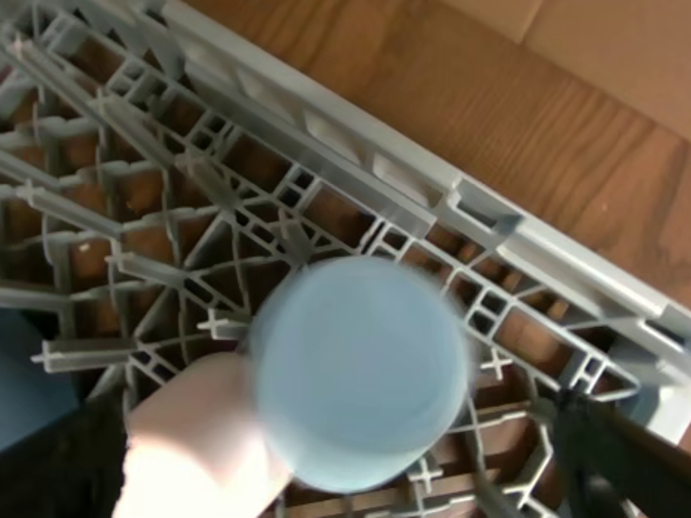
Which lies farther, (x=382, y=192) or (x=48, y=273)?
(x=48, y=273)

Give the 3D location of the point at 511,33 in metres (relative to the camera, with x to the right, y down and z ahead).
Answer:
(0.112, -0.152, 0.327)

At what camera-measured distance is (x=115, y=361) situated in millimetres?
259

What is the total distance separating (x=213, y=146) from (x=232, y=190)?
0.134 ft

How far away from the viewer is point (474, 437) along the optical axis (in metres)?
0.26

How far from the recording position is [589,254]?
0.20 m

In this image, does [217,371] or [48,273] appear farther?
[48,273]

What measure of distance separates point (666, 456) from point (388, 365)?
0.10m

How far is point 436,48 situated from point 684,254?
0.20m

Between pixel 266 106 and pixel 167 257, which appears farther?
pixel 167 257

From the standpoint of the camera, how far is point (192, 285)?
0.938ft

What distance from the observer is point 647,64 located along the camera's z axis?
1.051 ft

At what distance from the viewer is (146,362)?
11.04 inches

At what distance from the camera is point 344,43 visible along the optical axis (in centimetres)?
32.9

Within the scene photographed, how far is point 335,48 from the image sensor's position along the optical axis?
32.8cm

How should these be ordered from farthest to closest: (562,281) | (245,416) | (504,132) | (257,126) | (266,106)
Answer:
(504,132)
(257,126)
(266,106)
(562,281)
(245,416)

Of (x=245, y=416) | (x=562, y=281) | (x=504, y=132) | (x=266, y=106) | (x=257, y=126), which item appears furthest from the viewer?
(x=504, y=132)

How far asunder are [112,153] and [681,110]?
1.199 feet

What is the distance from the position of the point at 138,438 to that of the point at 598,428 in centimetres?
15.9

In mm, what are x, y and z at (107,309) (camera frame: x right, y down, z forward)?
(-147, 31, 291)

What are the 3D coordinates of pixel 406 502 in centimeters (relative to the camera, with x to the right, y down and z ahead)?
(3.4, 13.8, 27.3)

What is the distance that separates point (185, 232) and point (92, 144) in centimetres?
9.0

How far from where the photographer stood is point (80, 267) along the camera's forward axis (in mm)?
298
